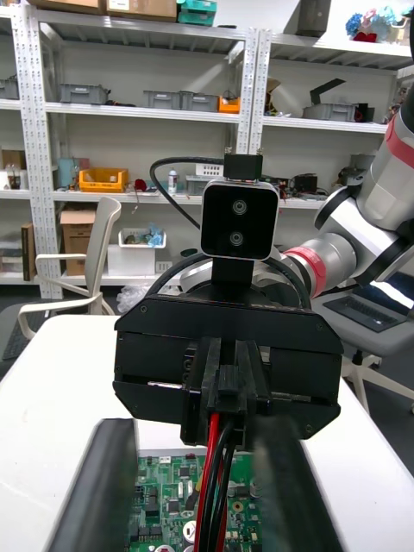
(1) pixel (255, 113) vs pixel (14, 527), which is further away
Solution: Pixel (255, 113).
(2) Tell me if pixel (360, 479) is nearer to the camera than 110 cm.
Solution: Yes.
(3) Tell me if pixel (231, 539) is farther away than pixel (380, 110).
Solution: No.
